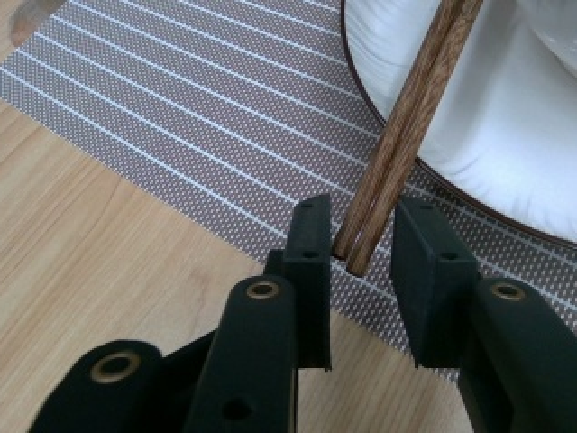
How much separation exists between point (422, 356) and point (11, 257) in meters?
0.16

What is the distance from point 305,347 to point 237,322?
0.02 meters

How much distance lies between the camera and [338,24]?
17.2 centimetres

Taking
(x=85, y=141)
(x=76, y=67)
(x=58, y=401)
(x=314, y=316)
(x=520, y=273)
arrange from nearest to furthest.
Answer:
(x=58, y=401)
(x=314, y=316)
(x=520, y=273)
(x=85, y=141)
(x=76, y=67)

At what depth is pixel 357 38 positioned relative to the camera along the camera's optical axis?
0.13 metres

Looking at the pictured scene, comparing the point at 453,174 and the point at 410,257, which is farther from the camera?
the point at 453,174

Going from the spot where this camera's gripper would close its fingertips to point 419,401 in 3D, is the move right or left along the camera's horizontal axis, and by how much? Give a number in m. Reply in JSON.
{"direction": "right", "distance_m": 0.017}

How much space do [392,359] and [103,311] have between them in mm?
102

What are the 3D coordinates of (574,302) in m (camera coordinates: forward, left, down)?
(0.110, -0.086, 0.026)

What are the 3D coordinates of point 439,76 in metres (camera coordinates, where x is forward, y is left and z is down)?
(0.093, -0.037, -0.035)

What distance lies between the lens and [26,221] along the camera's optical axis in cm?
17.0

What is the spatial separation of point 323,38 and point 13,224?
151 millimetres

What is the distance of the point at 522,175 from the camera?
0.12 meters

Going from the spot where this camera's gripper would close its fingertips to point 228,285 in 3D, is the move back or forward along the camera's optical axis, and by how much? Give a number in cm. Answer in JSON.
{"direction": "forward", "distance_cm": 2.6}

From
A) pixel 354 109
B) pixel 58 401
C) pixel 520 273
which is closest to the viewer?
pixel 58 401

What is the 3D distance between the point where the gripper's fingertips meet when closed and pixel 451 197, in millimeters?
43

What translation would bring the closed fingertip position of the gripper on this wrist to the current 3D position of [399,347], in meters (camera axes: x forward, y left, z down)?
(0.005, -0.013, 0.033)

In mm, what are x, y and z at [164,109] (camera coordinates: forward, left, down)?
(176, 53, -47)

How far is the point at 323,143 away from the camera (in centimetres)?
15.1

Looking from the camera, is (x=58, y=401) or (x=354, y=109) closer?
(x=58, y=401)

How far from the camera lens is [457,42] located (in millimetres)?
93

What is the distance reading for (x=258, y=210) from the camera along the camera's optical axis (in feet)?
0.48

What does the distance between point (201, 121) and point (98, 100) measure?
5.5 centimetres

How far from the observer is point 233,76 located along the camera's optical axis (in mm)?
174

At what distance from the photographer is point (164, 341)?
5.35 inches

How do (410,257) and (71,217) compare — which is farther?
(71,217)

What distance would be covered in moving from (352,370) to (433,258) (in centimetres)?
6.1
